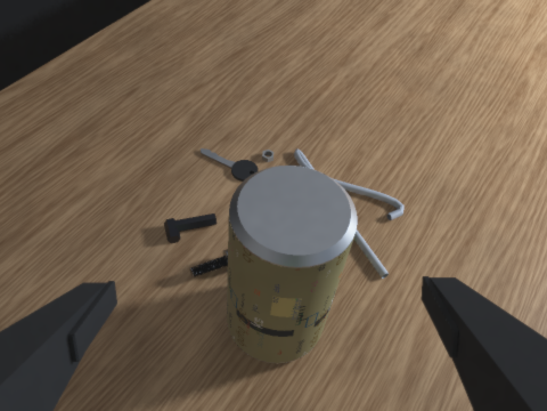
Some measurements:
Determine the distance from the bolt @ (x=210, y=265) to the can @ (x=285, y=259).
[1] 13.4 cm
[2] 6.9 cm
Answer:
[1]
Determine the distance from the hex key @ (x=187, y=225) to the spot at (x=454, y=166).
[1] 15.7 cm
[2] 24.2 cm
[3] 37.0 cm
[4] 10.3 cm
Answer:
[2]
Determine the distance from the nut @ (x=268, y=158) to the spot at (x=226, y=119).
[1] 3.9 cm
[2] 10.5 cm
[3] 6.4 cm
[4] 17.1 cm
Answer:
[3]
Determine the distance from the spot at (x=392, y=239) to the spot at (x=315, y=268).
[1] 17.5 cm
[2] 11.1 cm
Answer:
[1]
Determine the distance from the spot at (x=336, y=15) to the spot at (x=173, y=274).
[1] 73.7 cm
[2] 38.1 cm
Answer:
[2]
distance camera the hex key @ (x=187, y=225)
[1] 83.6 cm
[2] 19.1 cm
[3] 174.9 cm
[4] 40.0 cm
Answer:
[4]
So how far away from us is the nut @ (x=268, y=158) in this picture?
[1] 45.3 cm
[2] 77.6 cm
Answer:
[1]
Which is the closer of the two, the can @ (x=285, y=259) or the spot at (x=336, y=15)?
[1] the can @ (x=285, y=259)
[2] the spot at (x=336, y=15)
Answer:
[1]
